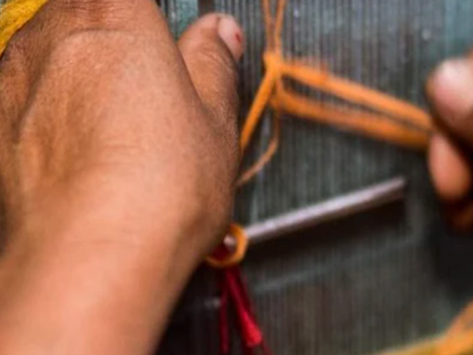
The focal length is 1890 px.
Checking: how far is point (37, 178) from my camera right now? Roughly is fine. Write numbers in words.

five hundred fifteen millimetres

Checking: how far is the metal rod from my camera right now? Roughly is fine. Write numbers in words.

six hundred fifty-four millimetres

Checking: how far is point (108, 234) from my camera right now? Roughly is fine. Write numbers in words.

four hundred ninety-five millimetres

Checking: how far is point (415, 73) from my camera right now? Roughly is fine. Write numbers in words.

six hundred fifty-seven millimetres

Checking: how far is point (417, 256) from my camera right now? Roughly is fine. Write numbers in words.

six hundred ninety-one millimetres

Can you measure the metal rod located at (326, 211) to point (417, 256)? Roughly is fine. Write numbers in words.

fifty-four millimetres

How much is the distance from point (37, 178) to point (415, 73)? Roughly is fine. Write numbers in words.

one hundred ninety millimetres

